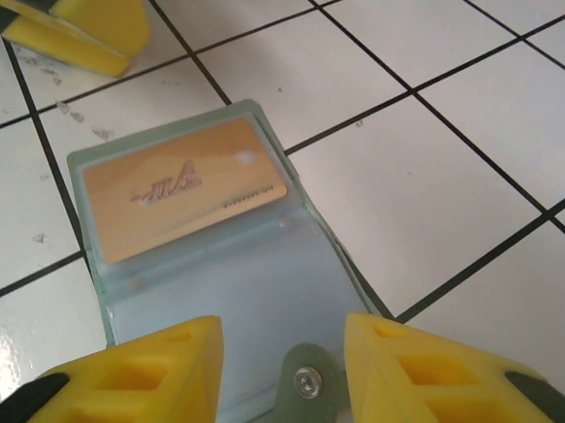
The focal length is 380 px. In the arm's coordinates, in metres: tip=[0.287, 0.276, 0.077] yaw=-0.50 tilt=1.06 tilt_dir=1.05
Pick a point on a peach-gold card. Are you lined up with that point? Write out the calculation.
Peach-gold card: at (170, 189)
Spot straight below the gripper: (278, 378)
Gap right in the picture ≈ -0.050 m
Gap up in the picture ≈ 0.081 m
Picture right, in the arm's axes = (cos(yaw), sin(yaw)) = (cos(-0.50), sin(-0.50)) = (0.878, -0.479)
Picture up, in the arm's axes = (-sin(yaw), cos(yaw)) = (0.479, 0.878)
Move = gap right × picture right + gap up × picture up = -0.050 × (0.878, -0.479) + 0.081 × (0.479, 0.878) = (-0.005, 0.095) m
Goal = tip + move = (0.287, 0.276) + (-0.005, 0.095) = (0.282, 0.371) m
Length of the move = √((-0.005)² + 0.095²) = 0.095 m
Lined up (within 0.02 m)? 0.095 ≥ 0.02, so no
